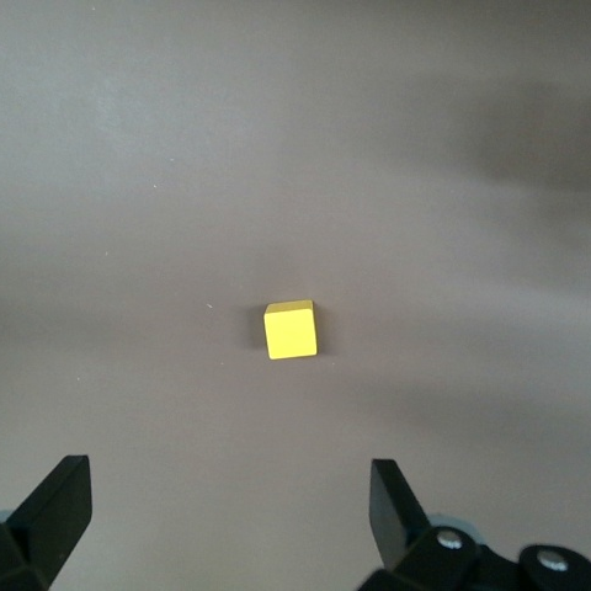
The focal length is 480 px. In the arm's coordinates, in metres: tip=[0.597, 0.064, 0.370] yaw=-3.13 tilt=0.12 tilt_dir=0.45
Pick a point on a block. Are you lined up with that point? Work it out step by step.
Block: at (289, 320)
Where the gripper would land: (290, 295)
Gap right in the image ≈ 0.003 m
Gap up in the image ≈ -0.017 m
Image right, in the arm's axes = (cos(yaw), sin(yaw)) = (cos(-3.13), sin(-3.13)) = (-1.000, -0.012)
Image up, in the arm's axes = (-sin(yaw), cos(yaw)) = (0.012, -1.000)
Move = gap right × image right + gap up × image up = 0.003 × (-1.000, -0.012) + (-0.017) × (0.012, -1.000) = (-0.003, 0.017) m
New position = tip + move = (0.597, 0.064) + (-0.003, 0.017) = (0.594, 0.081) m
Distance to move = √((-0.003)² + 0.017²) = 0.017 m
Lined up (within 0.02 m)? 0.017 < 0.02, so yes
